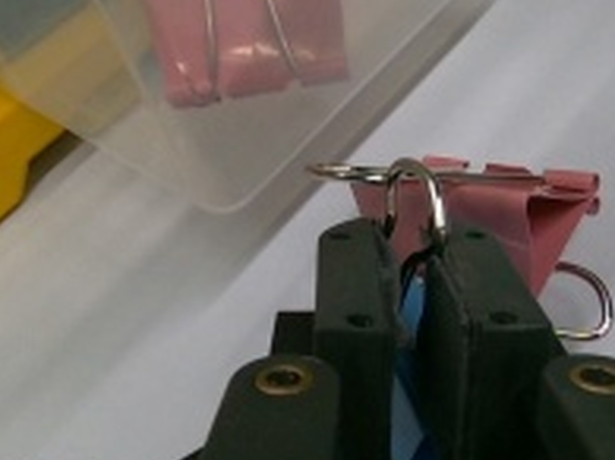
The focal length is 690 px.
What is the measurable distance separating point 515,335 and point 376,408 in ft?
0.06

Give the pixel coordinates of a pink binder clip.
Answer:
[509, 215]

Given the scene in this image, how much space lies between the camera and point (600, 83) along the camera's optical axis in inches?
6.46

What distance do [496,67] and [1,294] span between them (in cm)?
13.5

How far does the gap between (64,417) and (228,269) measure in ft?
0.15

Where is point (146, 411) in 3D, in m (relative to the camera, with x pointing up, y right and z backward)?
(-0.036, -0.032, -0.136)

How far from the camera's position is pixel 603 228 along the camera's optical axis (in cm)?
13.7

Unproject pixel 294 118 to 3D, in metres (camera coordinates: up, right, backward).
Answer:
(0.022, -0.002, -0.139)

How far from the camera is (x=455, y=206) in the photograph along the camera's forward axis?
111 millimetres

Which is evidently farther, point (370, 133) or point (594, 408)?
point (370, 133)

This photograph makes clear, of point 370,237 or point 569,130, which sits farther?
point 569,130

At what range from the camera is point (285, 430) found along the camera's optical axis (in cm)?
6.4

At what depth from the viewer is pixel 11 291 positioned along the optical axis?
168 millimetres

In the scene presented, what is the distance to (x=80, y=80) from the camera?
0.14 metres

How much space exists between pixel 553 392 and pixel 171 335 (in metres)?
0.10

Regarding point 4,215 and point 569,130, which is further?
point 4,215

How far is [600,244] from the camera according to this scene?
0.444 feet

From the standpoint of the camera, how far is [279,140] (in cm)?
13.7
